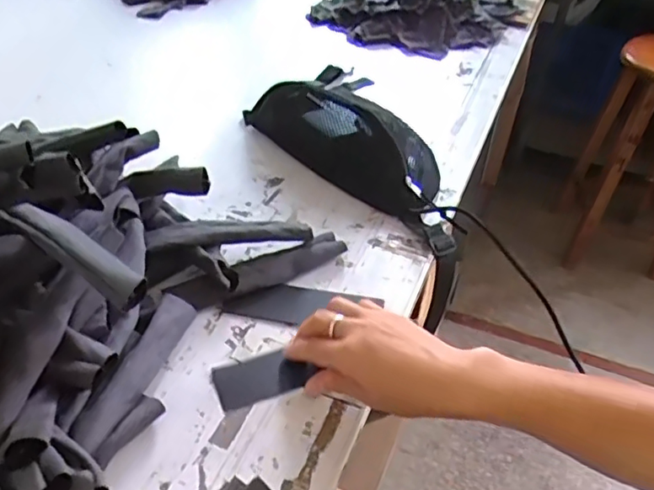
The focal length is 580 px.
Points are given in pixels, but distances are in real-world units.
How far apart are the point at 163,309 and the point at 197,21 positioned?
83.2 cm

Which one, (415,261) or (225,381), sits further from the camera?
(415,261)

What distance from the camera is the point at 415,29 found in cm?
100.6

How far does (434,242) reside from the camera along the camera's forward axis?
2.041 ft

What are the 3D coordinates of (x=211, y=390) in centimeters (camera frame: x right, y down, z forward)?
(-9.6, 12.1, 47.9)

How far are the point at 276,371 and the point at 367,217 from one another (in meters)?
0.235

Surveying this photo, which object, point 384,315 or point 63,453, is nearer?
point 63,453

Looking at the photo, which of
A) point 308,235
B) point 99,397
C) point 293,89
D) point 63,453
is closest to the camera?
point 63,453

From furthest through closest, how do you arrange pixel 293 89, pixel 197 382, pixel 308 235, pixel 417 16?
1. pixel 417 16
2. pixel 293 89
3. pixel 308 235
4. pixel 197 382

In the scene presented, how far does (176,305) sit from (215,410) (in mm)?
102

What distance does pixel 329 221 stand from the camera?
0.659 metres

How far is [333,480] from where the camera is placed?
1.415 ft

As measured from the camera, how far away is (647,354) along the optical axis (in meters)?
1.618

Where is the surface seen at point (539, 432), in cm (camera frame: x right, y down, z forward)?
(15.5, 13.7, 42.1)

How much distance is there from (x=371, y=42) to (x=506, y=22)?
0.270 metres

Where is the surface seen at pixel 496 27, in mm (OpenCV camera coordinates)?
(319, -409, 1080)

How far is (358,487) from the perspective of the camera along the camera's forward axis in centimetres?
124.5

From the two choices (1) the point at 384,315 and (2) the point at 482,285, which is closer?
(1) the point at 384,315

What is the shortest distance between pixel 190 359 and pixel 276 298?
10.6 centimetres

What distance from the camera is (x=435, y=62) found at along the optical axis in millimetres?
982

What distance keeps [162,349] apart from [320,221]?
0.252 meters

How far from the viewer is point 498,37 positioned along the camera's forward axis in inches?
41.81

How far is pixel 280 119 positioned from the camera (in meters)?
0.784
